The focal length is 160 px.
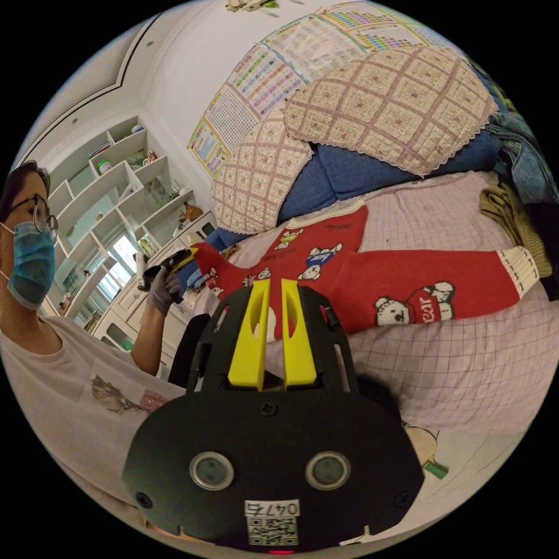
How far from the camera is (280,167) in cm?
59.6

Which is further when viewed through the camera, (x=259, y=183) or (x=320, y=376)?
(x=259, y=183)

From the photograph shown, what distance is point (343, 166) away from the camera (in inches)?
17.78

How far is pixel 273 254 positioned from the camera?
0.51 m

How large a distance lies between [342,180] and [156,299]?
0.69 m

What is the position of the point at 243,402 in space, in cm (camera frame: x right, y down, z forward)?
(-1.3, 4.1, 4.5)

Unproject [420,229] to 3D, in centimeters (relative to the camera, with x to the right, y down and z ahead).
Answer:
(25.4, -9.6, 22.7)

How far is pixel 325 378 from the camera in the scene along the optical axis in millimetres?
58

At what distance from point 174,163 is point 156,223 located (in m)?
0.62

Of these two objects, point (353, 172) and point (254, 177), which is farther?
point (254, 177)

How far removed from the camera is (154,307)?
34.5 centimetres

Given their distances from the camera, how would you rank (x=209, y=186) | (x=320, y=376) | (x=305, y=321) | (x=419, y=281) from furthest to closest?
(x=209, y=186), (x=419, y=281), (x=305, y=321), (x=320, y=376)

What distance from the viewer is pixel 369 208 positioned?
0.38 metres

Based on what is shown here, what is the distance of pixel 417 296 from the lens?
15.1cm

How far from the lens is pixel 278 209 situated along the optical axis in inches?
27.13

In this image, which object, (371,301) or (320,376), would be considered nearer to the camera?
(320,376)

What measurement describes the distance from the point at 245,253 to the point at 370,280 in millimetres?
610

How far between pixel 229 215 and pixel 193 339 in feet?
2.54

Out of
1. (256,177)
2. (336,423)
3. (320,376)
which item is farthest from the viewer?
(256,177)

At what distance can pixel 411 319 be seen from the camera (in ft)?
0.46

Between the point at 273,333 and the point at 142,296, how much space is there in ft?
4.40

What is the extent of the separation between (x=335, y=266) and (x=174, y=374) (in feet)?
1.75

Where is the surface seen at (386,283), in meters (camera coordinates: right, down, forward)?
(0.137, 0.002, 0.189)
